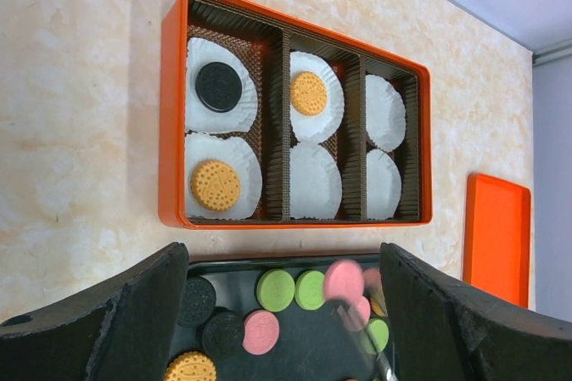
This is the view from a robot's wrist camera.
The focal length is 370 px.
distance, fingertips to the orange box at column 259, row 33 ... 0.29 metres
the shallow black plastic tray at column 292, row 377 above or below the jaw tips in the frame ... below
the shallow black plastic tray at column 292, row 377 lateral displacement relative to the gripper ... right 0.01 metres
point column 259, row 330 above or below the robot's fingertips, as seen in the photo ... below
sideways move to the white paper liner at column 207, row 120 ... left 0.07 metres
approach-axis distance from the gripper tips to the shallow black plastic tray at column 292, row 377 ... 0.03 metres
